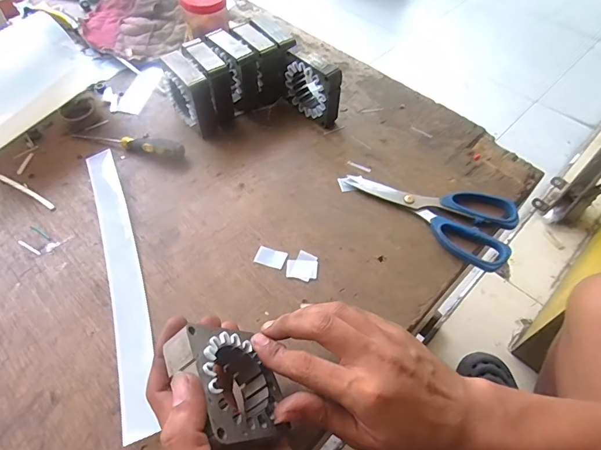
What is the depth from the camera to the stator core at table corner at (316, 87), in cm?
48.2
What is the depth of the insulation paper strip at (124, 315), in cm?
37.2
